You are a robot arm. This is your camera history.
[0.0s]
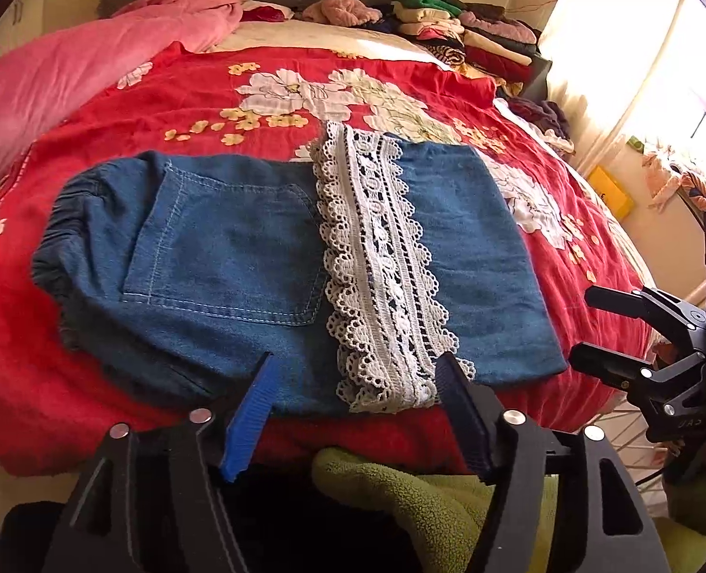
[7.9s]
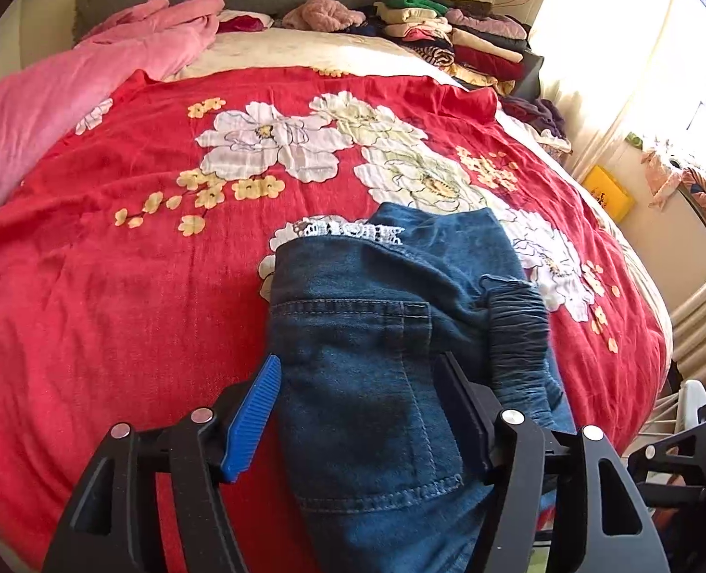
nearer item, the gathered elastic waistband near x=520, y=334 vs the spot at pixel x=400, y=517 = The spot at pixel x=400, y=517.
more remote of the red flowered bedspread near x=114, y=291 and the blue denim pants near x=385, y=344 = The red flowered bedspread.
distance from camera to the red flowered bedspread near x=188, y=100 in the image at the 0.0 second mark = 10.3 inches.
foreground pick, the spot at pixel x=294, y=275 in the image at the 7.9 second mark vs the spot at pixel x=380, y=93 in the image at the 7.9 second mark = The spot at pixel x=294, y=275 in the image at the 7.9 second mark.
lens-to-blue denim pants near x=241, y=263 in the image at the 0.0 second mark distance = 5.9 inches.
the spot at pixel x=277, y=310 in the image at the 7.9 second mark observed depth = 5.6 inches.
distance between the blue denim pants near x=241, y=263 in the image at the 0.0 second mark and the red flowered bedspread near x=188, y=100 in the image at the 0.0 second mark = 10.8 inches.
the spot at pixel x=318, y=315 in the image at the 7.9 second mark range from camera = 5.4 inches.
